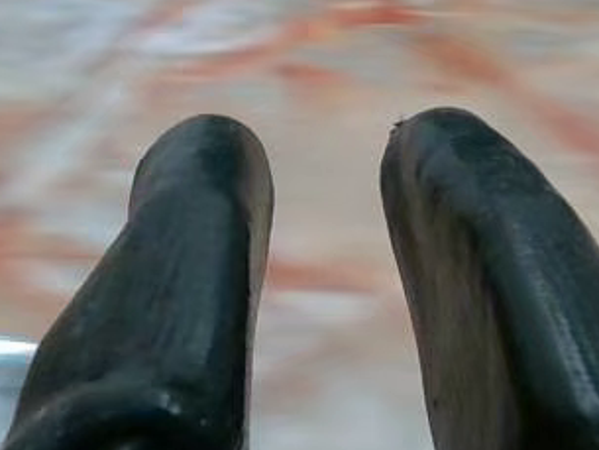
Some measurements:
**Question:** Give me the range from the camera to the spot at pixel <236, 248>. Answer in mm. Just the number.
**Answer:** 68

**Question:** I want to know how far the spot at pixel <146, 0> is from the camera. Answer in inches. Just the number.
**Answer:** 21.4

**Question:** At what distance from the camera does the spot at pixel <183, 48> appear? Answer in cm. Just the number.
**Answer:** 47.0

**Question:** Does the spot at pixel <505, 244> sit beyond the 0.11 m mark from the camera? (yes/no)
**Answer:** no

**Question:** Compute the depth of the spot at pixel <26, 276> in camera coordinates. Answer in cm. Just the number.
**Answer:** 31.1

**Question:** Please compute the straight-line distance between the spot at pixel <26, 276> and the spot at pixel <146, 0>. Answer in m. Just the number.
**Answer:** 0.288

